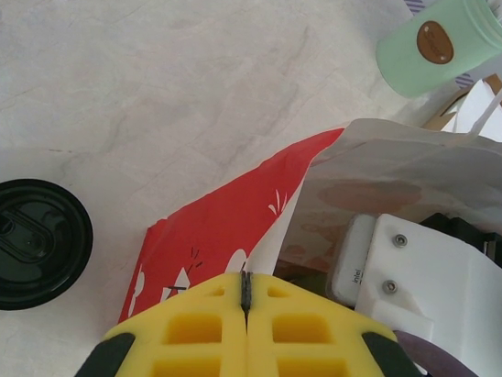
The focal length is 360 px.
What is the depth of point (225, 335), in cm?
6.4
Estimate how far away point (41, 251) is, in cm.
27.0
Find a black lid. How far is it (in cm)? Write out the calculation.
Pixel: (25, 232)
Opposite edges: (24, 180), (24, 308)
Apparent span = 308 - 180 = 128 px
Real span ≈ 9.0 cm
Distance = focal length · real span / apparent span = 360 · 9.0 / 128 = 25.3 cm
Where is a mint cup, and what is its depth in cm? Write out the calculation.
Pixel: (456, 33)
Opposite edges: (387, 83), (491, 12)
Apparent span = √((491 - 387)² + (83 - 12)²) = 126 px
Real span ≈ 15.3 cm
Distance = focal length · real span / apparent span = 360 · 15.3 / 126 = 43.7 cm
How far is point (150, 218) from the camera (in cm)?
32.8
